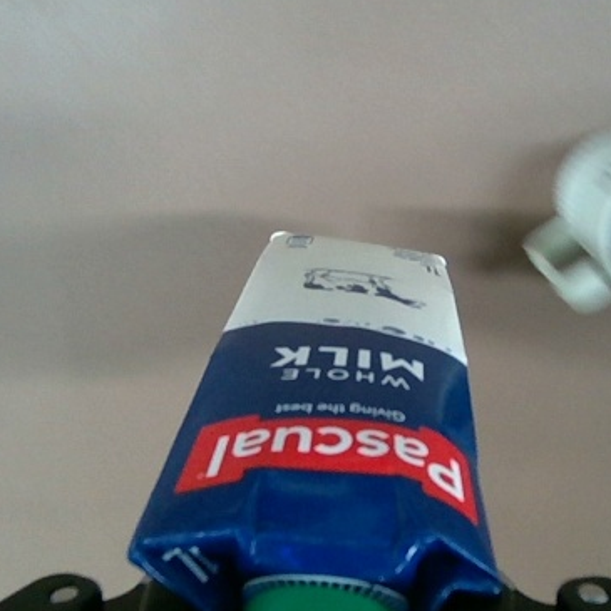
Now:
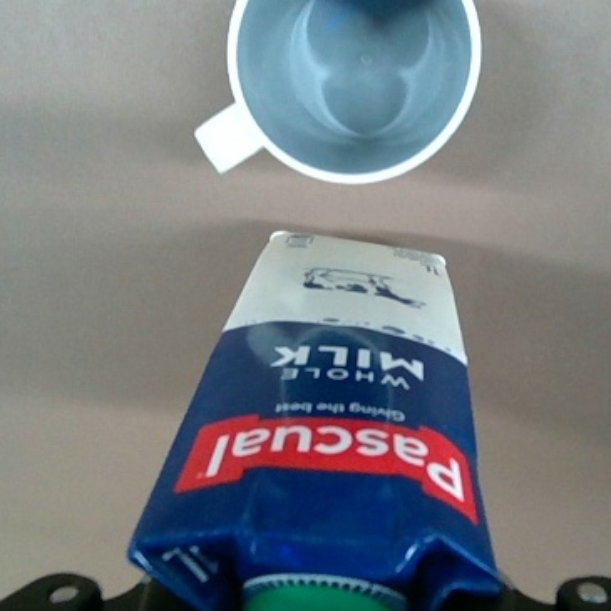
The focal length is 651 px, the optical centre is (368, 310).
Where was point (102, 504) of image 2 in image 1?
hidden
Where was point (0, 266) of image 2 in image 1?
hidden
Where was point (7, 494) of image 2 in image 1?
hidden
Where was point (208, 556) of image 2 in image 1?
on the gripper
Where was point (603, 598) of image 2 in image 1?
on the gripper
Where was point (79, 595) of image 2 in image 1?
on the gripper
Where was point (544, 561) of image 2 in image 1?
out of view
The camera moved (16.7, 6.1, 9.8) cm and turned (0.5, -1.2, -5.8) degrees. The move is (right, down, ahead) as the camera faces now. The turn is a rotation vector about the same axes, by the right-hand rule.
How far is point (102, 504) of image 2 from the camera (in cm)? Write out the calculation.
In image 1: hidden, so can't triangulate
Estimated depth ≈ 39.4 cm
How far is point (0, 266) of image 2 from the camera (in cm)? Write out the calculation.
In image 1: hidden, so can't triangulate
Estimated depth ≈ 34.2 cm
